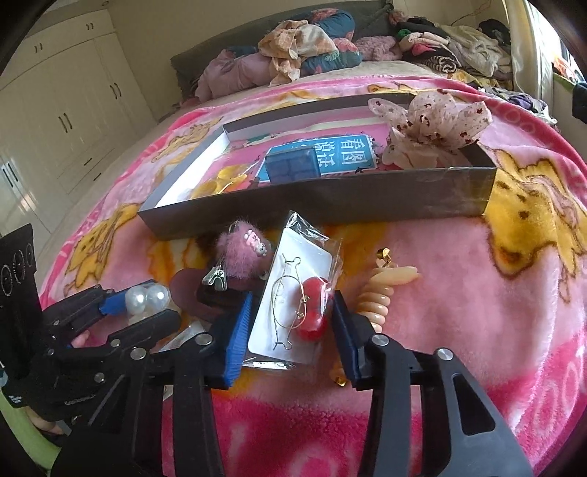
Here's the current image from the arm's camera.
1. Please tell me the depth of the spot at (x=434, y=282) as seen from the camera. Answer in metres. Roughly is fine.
In this image, the depth of the spot at (x=434, y=282) is roughly 0.11m.
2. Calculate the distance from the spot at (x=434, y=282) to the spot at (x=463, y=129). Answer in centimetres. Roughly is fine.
Taking depth into account, the spot at (x=434, y=282) and the spot at (x=463, y=129) are 10cm apart.
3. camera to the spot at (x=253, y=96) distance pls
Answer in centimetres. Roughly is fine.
The depth of the spot at (x=253, y=96) is 62cm.
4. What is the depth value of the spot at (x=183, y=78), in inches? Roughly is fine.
The distance between the lens and the spot at (x=183, y=78) is 65in.
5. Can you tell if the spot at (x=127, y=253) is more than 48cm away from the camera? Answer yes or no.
no
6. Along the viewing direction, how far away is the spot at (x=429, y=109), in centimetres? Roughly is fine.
Along the camera's viewing axis, the spot at (x=429, y=109) is 10cm out.
